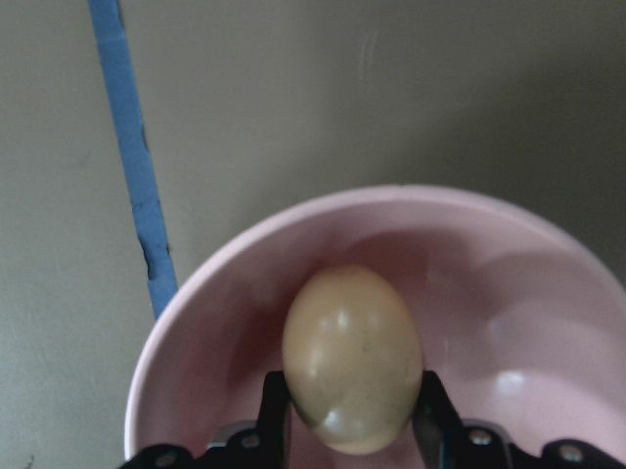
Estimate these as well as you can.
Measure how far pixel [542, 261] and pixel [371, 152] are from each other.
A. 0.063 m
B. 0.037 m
A
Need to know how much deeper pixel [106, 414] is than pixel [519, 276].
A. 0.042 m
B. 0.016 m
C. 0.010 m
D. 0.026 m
A
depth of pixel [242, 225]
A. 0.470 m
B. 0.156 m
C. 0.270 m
B
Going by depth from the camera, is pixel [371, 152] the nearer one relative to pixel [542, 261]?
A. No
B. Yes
A
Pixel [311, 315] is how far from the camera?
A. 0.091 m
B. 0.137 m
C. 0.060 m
B
